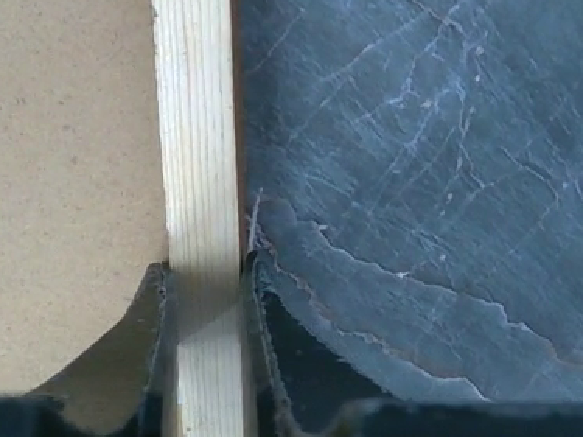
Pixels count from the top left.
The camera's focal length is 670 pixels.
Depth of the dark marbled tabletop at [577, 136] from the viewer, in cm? 15.0 cm
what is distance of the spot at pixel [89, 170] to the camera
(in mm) 146 mm
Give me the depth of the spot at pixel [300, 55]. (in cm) 14.2 cm
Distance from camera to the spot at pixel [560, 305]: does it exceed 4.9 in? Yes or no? yes
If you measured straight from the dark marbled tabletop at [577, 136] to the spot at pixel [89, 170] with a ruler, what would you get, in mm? 106 mm
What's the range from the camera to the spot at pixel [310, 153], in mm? 151 mm
